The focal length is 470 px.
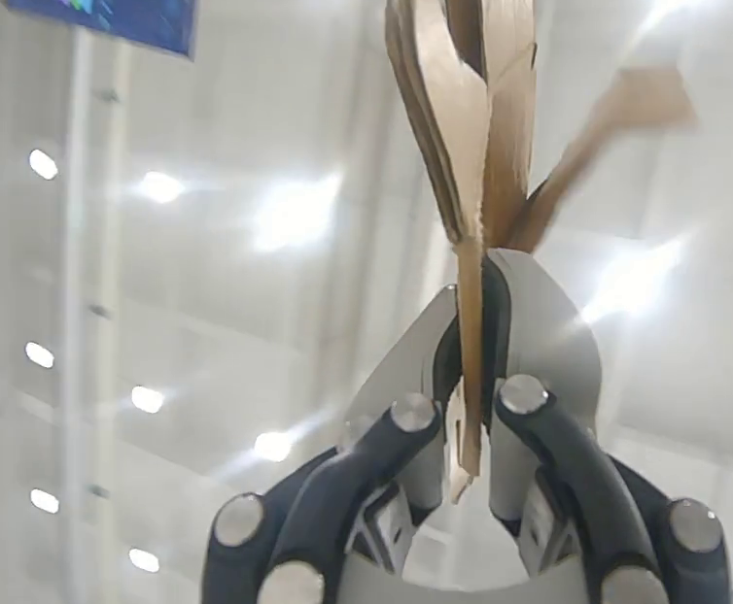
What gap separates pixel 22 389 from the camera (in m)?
5.352

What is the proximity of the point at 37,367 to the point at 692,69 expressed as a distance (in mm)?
6585

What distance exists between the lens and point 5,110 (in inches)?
181.74

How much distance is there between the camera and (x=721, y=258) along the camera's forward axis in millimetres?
3029

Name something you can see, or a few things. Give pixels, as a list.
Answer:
- carton (462, 74)

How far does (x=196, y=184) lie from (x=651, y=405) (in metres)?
4.465

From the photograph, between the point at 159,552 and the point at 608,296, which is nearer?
the point at 608,296

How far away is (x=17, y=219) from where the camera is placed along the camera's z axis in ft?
16.021

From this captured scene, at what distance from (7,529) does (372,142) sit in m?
5.793

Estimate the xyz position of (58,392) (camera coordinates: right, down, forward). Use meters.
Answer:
(-3.027, 0.898, 5.135)

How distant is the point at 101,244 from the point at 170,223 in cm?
70.0

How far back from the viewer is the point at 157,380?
5.186 metres

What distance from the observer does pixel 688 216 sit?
3.099 m

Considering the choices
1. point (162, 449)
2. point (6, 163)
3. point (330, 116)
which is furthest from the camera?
point (162, 449)

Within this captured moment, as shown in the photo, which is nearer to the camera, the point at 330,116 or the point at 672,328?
the point at 672,328

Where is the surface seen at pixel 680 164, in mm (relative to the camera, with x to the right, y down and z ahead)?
(2353, -1032, 3073)

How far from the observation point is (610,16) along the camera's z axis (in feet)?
10.222

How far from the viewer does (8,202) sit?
4.843m
